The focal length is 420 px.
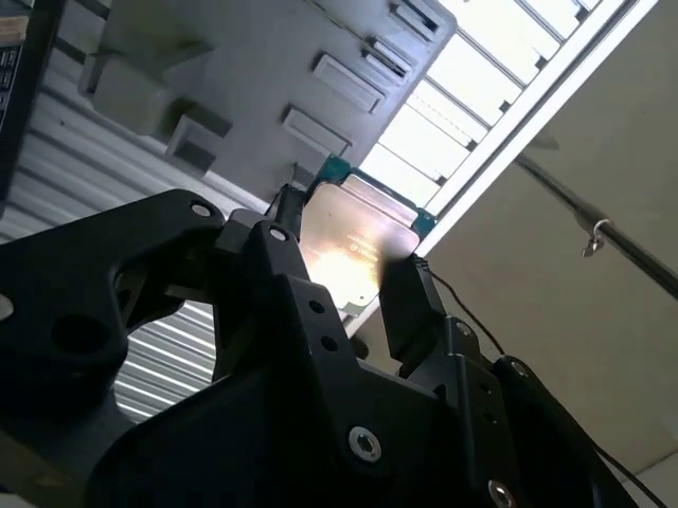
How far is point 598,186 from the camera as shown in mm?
1273

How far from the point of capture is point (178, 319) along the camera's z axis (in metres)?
0.459

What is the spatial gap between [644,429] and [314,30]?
93.81 inches

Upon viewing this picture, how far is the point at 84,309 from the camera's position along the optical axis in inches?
2.55

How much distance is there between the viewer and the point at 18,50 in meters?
0.295

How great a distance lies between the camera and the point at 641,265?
44.9 cm

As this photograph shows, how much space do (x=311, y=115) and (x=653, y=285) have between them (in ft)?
5.271

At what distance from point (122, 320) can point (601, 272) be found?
5.426 feet

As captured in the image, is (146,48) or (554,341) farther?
(554,341)

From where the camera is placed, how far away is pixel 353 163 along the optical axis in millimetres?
361

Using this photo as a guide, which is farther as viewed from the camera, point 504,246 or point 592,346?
point 592,346

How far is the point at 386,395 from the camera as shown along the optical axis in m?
0.081

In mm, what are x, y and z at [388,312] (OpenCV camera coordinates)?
(17, 21, 146)

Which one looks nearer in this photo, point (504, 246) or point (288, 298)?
point (288, 298)

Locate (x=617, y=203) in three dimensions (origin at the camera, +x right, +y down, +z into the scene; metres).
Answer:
(0.876, -0.156, 1.303)

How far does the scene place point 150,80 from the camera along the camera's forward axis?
19.8 centimetres

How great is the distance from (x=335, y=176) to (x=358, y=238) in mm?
23

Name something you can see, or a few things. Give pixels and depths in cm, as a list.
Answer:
- cpu (356, 234): 14.3 cm
